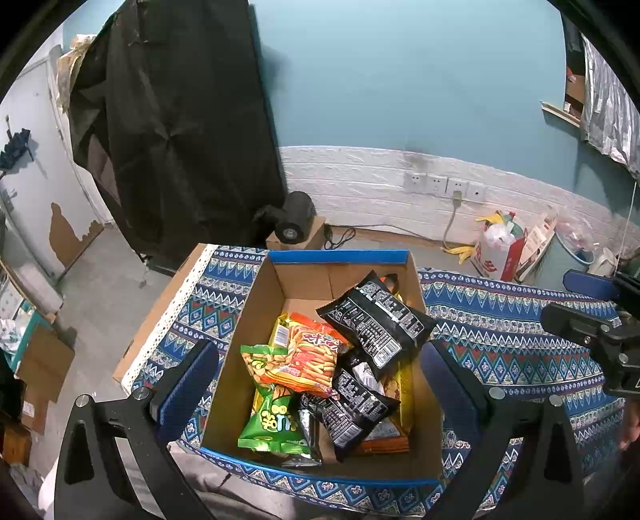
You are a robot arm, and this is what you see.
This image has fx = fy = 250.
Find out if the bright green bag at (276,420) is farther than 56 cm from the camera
nope

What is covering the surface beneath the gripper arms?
A blue patterned cloth

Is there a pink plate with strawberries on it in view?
No, there is no such plate in view.

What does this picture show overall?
An open cardboard box of colourful snack packets sits on a patterned cloth between two dark gripper arms, in a room with a blue and white wall.

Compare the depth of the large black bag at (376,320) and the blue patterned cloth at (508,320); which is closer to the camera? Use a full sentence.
Comparing how far the large black bag at (376,320) and the blue patterned cloth at (508,320) are from the camera, the nearer is the large black bag.

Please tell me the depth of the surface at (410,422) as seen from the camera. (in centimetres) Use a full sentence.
The z-distance from the camera to the surface at (410,422) is 23.6 cm.

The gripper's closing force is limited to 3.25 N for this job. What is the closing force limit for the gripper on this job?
3.25 N

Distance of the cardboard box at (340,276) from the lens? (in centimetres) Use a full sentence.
From the lens, the cardboard box at (340,276) is about 40.2 cm away.

